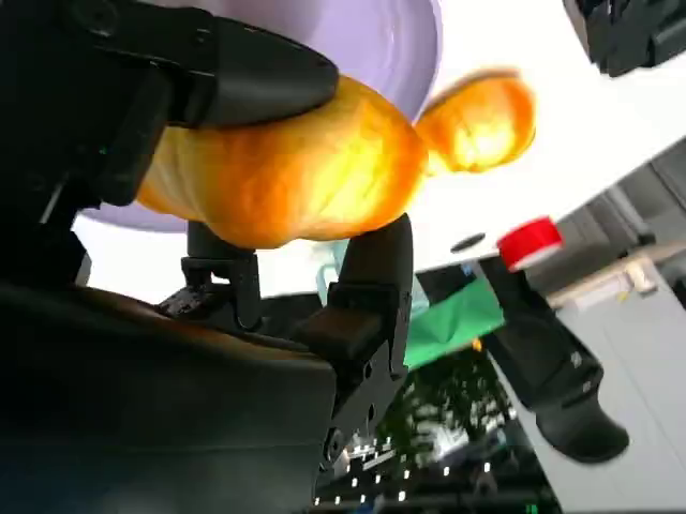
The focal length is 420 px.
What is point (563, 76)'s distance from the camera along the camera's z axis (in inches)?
12.07

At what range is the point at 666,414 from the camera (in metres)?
1.94

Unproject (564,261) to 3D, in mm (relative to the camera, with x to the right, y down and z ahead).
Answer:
(1062, 4, 2011)

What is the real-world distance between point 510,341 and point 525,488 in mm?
3820

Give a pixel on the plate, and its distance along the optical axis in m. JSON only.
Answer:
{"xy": [376, 38], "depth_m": 0.202}

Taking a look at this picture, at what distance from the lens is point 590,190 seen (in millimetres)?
611

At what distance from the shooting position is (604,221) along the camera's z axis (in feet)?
6.44

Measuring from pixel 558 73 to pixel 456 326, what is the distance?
78.3 centimetres

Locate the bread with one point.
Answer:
[285,171]

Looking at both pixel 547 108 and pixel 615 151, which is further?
pixel 615 151

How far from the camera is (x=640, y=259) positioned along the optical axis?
1813 millimetres

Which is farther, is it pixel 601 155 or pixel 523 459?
pixel 523 459

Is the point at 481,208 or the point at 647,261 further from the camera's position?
the point at 647,261

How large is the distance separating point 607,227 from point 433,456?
10.062ft

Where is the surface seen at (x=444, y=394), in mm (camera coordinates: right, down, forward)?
(1004, 1337, 4182)

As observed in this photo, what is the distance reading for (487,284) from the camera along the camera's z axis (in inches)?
43.73

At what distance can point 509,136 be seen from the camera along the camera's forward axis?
0.27 metres

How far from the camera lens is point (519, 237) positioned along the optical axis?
0.66 m

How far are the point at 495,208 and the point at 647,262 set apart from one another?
1.77 meters
